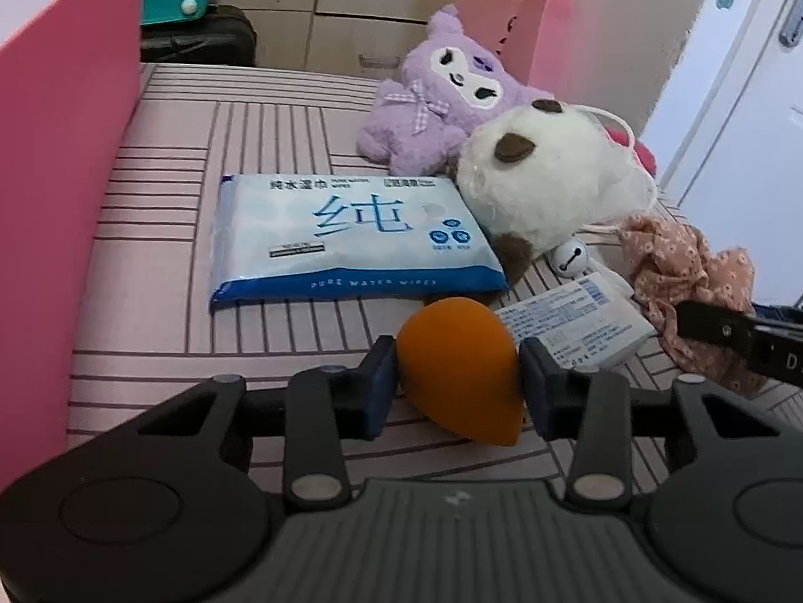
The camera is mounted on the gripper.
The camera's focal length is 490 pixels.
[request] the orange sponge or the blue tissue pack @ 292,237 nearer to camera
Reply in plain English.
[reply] The orange sponge.
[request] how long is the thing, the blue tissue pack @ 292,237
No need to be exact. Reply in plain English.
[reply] Probably 5 inches.
